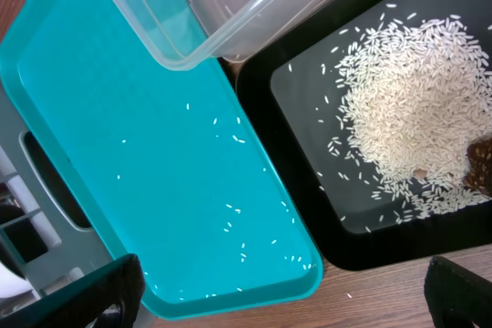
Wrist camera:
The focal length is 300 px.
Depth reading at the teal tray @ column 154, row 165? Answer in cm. about 33.9 cm
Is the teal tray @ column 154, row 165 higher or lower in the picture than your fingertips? higher
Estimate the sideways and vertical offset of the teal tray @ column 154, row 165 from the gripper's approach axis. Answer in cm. left: 14.9 cm and down: 7.2 cm
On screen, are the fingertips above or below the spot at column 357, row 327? above
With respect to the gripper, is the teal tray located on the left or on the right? left
